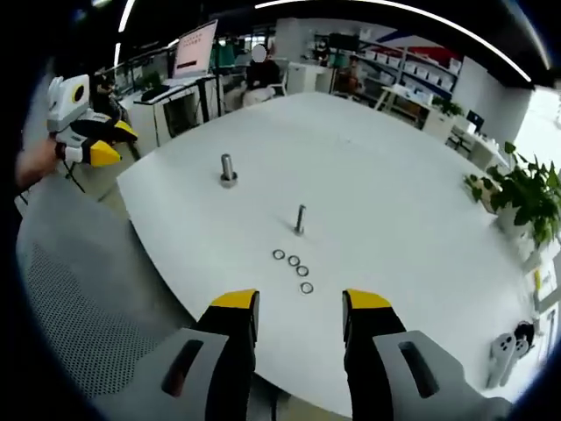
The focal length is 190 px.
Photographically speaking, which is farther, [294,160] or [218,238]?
[294,160]

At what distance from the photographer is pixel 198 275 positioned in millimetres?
236

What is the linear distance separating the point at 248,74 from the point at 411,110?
3.926 m

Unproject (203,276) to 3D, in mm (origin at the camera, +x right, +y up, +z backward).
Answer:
(-132, -97, -237)

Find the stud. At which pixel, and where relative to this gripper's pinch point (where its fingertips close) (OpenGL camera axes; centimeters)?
(300, 218), offset (-0.2, 4.3, -14.8)

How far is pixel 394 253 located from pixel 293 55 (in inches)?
257.84

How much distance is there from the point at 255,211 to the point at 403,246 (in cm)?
27.9

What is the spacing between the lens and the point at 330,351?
0.181 meters

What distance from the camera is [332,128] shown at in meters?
0.606

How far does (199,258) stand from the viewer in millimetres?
256

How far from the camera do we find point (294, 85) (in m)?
3.114

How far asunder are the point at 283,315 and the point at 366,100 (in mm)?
5037

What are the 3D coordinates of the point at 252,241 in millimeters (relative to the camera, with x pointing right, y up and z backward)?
(-65, -50, -285)

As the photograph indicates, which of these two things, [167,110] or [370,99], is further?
[370,99]

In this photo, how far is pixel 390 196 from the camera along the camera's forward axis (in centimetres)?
38.2

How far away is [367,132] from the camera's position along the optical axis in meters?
0.629

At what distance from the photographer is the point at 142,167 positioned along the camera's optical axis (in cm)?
40.7

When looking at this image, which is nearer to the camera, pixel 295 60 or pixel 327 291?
pixel 327 291
